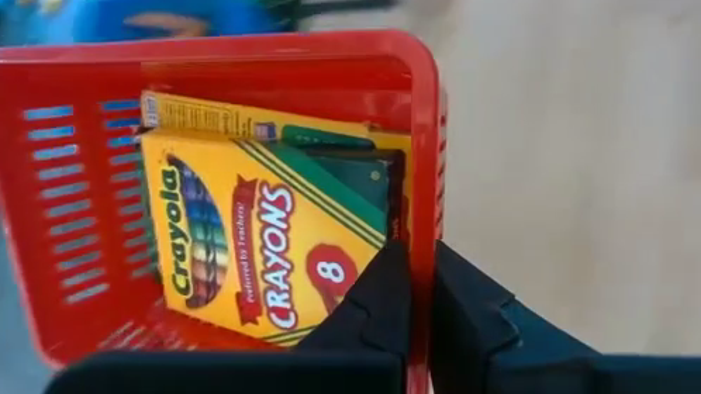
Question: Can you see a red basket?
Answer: Yes

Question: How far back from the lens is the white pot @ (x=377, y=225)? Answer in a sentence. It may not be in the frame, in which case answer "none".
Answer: none

